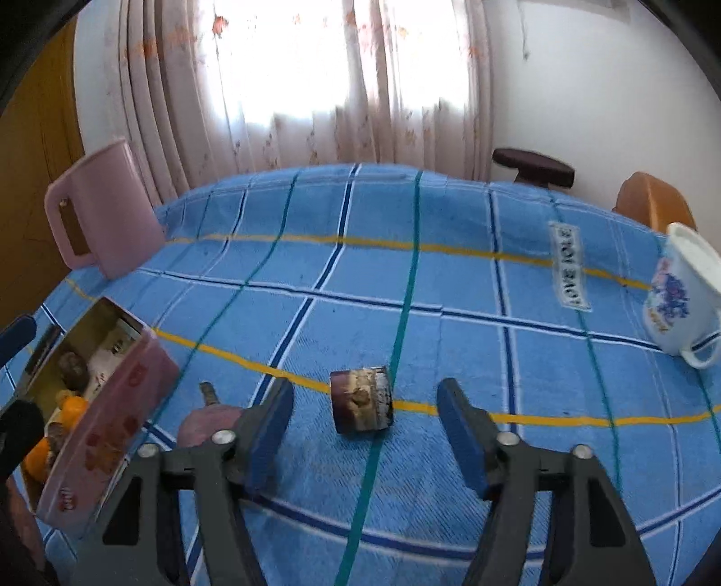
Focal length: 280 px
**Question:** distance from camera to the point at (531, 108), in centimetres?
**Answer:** 143.4 cm

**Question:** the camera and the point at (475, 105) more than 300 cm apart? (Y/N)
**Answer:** N

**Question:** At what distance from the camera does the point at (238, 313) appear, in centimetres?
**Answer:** 22.2 cm

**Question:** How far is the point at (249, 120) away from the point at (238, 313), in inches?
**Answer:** 39.4 in

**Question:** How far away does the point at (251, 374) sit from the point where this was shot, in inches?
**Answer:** 6.9 in

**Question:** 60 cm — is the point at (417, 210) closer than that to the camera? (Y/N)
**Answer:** Y

